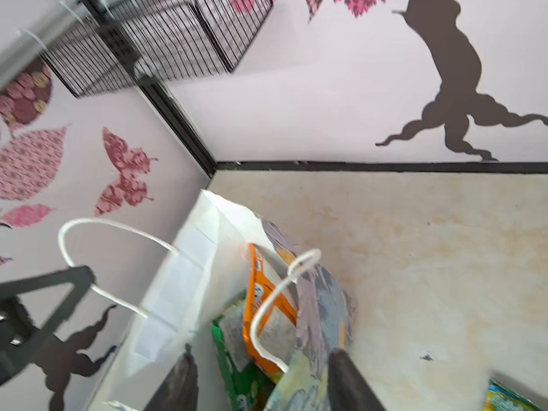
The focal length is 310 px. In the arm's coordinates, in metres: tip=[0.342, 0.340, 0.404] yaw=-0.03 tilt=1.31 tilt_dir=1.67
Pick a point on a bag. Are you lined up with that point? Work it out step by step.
Bag: at (200, 278)
Spot straight below the gripper: below the picture
Error right in the picture ≈ -0.143 m
Error up in the picture ≈ 0.151 m
Picture right, in the arm's axes = (cos(yaw), sin(yaw)) = (cos(-0.03), sin(-0.03)) = (1.000, -0.030)
Picture up, in the arm's axes = (-sin(yaw), cos(yaw)) = (0.030, 1.000)
Move = error right · picture right + error up · picture up = -0.143 · (1.000, -0.030) + 0.151 · (0.030, 1.000) = (-0.138, 0.155) m
Target = tip + move = (0.342, 0.340) + (-0.138, 0.155) = (0.204, 0.495) m
Length of the move = √((-0.138)² + 0.155²) = 0.208 m
Lined up (within 0.02 m)? 0.208 ≥ 0.02, so no
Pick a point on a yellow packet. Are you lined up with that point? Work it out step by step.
Yellow packet: at (261, 276)
Spot straight below the gripper: below the picture
Error right in the picture ≈ -0.096 m
Error up in the picture ≈ 0.172 m
Picture right, in the arm's axes = (cos(yaw), sin(yaw)) = (cos(-0.03), sin(-0.03)) = (1.000, -0.030)
Picture up, in the arm's axes = (-sin(yaw), cos(yaw)) = (0.030, 1.000)
Move = error right · picture right + error up · picture up = -0.096 · (1.000, -0.030) + 0.172 · (0.030, 1.000) = (-0.091, 0.175) m
Target = tip + move = (0.342, 0.340) + (-0.091, 0.175) = (0.251, 0.515) m
Length of the move = √((-0.091)² + 0.175²) = 0.197 m
Lined up (within 0.02 m)? 0.197 ≥ 0.02, so no
